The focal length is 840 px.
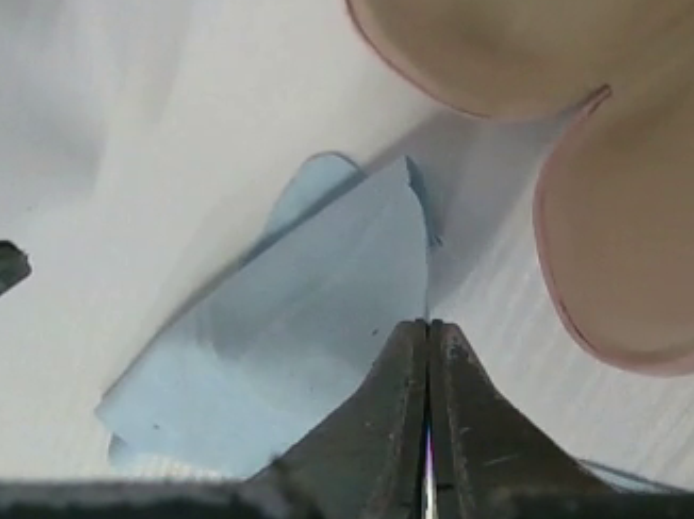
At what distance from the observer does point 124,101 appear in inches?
9.00

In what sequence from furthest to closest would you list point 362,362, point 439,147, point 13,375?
point 13,375 → point 362,362 → point 439,147

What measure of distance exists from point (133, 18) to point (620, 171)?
5.16 inches

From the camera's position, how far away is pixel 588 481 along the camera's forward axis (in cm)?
7.7

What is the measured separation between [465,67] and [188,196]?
0.098 metres

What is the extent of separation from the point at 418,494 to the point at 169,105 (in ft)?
0.538

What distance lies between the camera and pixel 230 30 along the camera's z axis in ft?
0.676

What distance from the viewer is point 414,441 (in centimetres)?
9.1

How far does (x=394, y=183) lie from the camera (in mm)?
197

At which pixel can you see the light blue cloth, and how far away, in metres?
[277, 335], 0.231 metres

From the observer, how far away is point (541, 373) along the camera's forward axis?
0.196 meters

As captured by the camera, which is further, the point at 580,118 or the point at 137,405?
the point at 137,405

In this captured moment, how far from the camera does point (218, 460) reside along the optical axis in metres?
0.260

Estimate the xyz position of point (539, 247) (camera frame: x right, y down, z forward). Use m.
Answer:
(0.038, -0.002, 0.160)

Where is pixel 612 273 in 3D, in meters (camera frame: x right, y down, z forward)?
(0.049, 0.003, 0.151)

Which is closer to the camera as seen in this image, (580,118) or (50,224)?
(580,118)

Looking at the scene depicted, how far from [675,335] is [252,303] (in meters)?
0.125

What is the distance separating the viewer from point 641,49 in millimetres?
158
